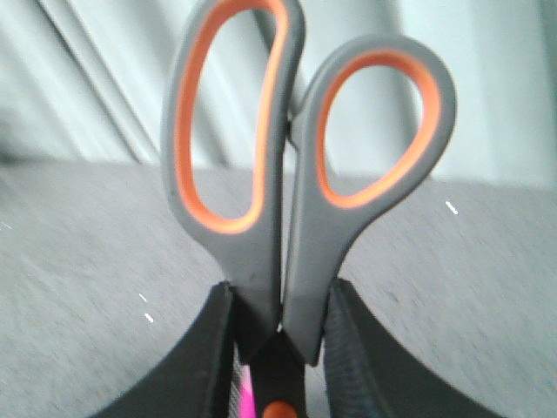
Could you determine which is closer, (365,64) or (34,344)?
(365,64)

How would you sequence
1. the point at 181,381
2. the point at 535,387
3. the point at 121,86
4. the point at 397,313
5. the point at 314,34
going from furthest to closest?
the point at 121,86 → the point at 314,34 → the point at 397,313 → the point at 535,387 → the point at 181,381

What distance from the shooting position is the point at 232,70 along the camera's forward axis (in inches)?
19.97

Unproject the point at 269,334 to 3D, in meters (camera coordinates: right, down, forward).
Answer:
(-0.003, 0.033, 0.105)

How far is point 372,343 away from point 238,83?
0.473 meters

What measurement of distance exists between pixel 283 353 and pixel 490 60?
1.173 feet

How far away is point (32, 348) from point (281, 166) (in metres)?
0.455

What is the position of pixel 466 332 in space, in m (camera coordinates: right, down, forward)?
(0.141, 0.101, 0.328)

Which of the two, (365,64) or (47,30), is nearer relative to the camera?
(365,64)

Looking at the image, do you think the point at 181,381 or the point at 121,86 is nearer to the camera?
the point at 181,381

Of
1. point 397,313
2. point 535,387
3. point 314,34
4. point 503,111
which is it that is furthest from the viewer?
point 314,34

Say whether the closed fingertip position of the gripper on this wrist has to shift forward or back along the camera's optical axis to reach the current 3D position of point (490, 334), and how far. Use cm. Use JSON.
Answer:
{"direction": "forward", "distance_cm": 20.3}

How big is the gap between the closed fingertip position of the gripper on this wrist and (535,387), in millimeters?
252

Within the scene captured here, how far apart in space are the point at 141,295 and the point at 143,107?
290 mm

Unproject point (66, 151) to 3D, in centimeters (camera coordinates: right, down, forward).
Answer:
(-41.2, -9.2, 82.1)

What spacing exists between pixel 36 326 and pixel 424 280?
0.411 metres

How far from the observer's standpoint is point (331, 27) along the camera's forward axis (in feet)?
1.409

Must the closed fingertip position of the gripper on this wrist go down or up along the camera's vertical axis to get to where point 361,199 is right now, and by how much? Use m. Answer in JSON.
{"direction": "up", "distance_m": 0.032}

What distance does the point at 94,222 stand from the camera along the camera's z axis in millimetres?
619

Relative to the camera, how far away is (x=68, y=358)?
41.8cm

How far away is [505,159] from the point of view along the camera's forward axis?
0.432 m

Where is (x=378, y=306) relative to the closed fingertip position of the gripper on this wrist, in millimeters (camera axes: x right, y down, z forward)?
(83, 60, 252)

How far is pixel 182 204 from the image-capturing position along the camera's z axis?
0.101 m

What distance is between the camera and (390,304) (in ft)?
1.206

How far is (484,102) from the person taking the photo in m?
0.401

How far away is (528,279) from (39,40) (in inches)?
26.54

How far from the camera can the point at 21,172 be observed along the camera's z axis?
0.846m
